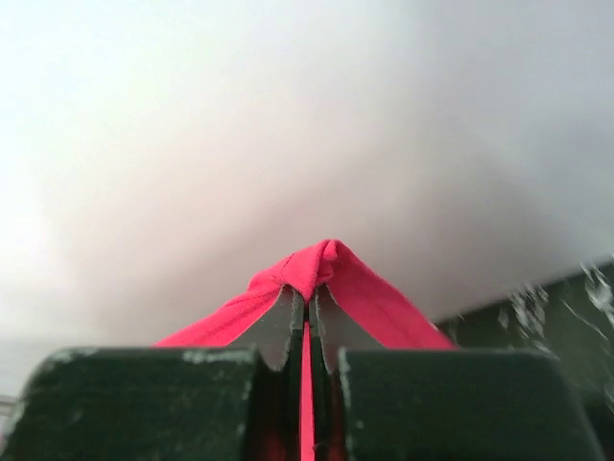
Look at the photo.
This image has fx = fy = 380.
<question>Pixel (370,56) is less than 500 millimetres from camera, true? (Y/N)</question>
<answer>Y.</answer>
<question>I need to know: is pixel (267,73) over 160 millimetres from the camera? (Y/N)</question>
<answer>Y.</answer>
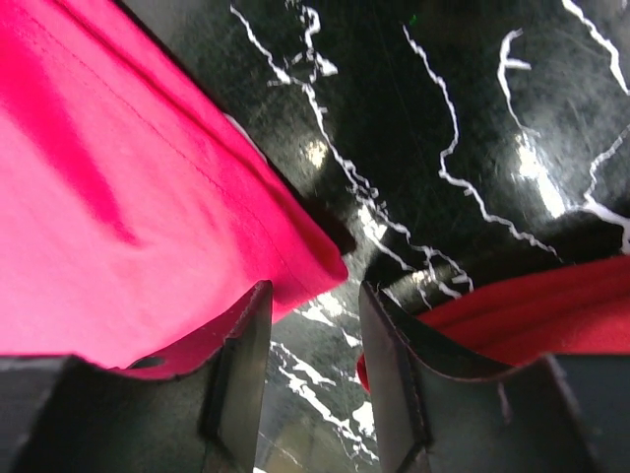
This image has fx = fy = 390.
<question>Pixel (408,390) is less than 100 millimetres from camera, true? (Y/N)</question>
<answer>Y.</answer>
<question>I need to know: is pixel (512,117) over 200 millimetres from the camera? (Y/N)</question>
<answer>N.</answer>
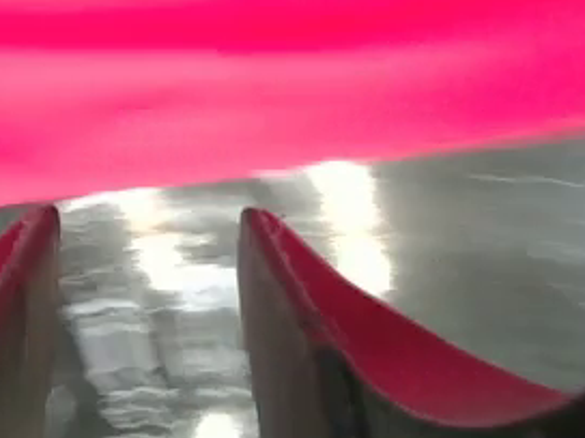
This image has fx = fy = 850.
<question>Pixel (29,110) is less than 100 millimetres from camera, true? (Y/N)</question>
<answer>N.</answer>
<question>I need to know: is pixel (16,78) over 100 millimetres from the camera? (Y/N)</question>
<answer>Y.</answer>
